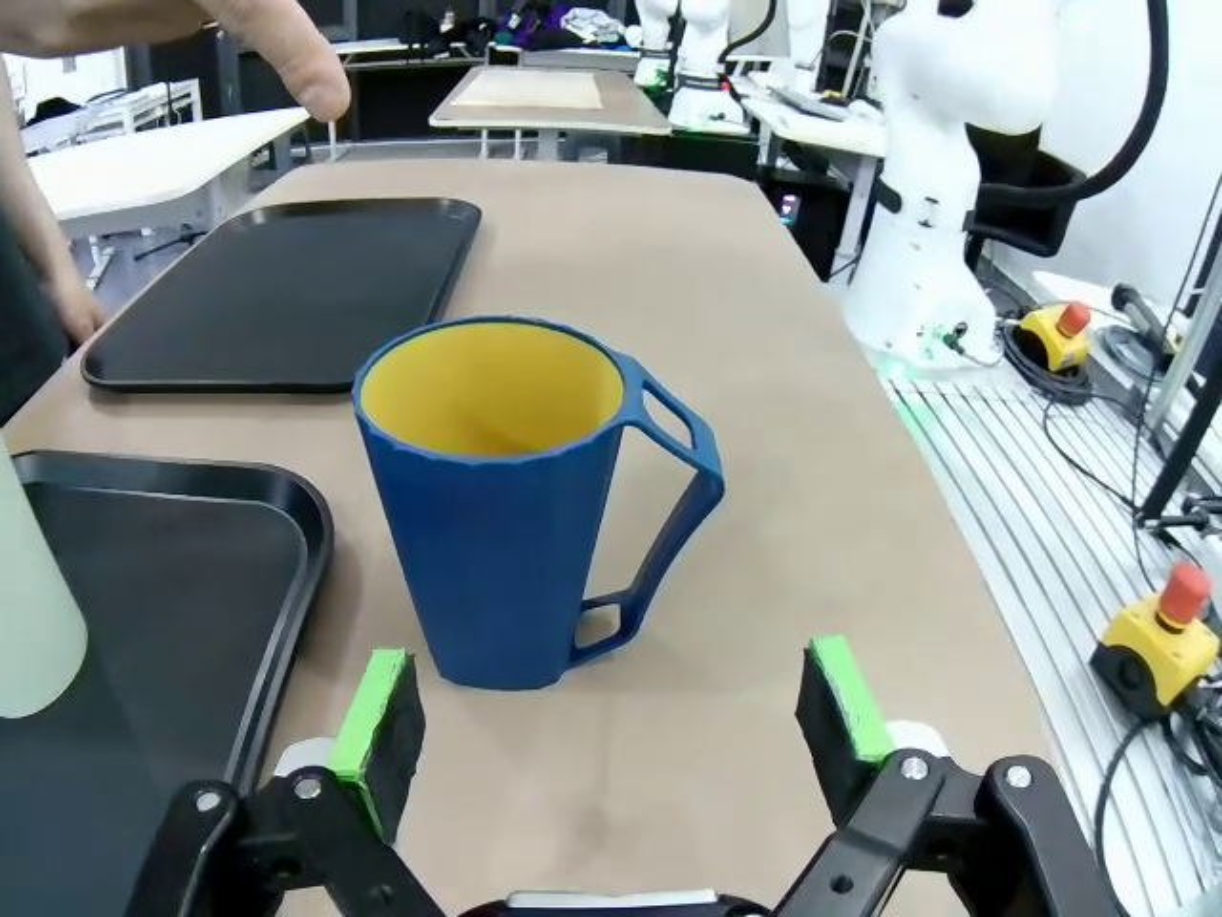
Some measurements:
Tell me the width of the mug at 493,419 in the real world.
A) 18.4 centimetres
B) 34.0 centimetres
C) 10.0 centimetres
C)
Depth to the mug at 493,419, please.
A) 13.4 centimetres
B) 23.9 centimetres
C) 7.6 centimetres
B)
